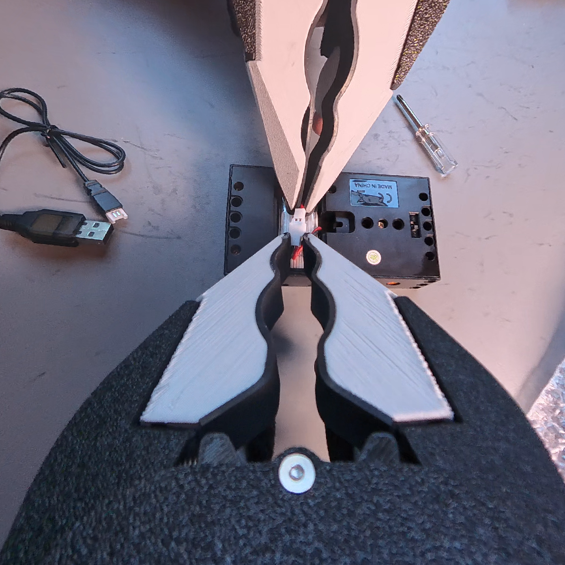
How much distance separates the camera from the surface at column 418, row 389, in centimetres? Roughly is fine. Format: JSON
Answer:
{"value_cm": 7}
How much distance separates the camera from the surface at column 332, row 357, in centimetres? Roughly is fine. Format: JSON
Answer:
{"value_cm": 8}
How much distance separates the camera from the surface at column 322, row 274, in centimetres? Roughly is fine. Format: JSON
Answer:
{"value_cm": 11}
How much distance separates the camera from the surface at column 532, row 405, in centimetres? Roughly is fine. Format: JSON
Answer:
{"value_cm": 16}
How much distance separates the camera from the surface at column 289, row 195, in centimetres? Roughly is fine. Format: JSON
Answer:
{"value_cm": 15}
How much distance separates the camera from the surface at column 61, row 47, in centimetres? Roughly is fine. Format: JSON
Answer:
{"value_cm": 19}
